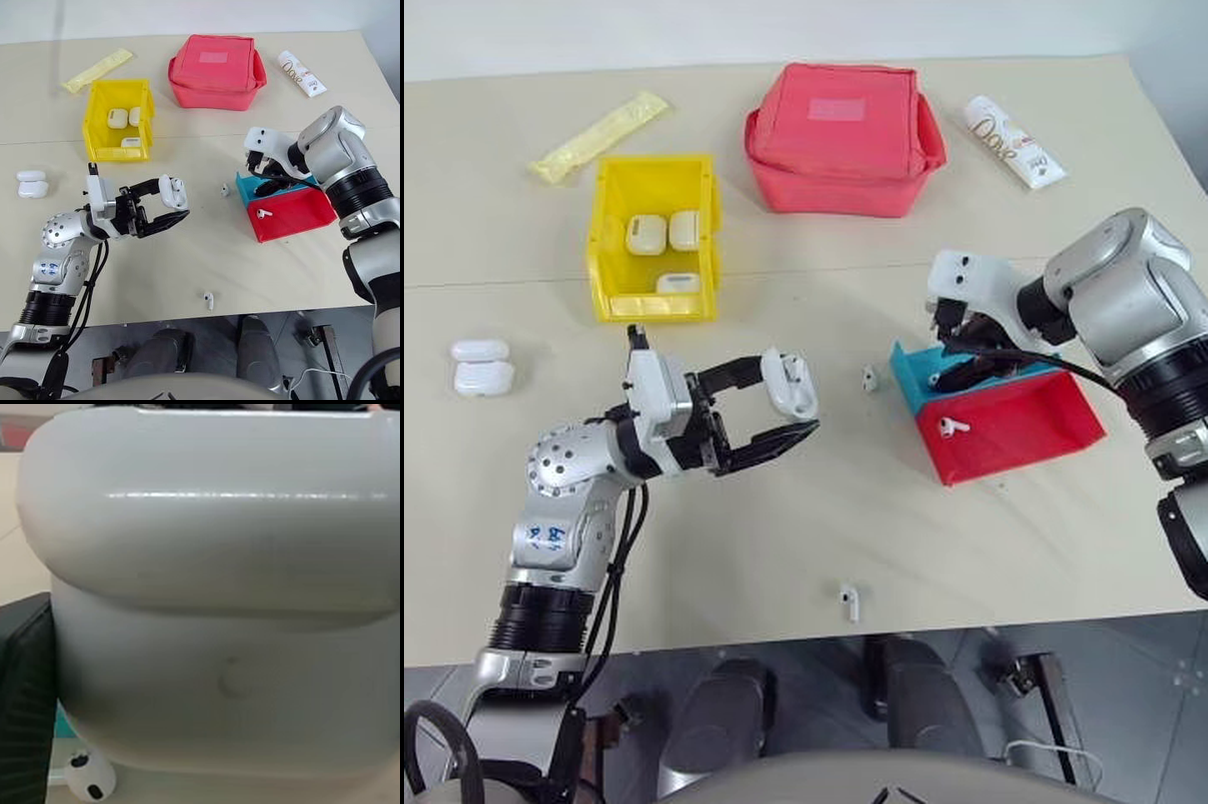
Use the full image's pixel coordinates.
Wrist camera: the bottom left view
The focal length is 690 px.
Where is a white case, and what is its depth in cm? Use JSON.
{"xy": [255, 597], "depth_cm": 7.8}
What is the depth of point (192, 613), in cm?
8.2
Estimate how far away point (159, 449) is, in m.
0.08
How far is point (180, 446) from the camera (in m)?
0.08
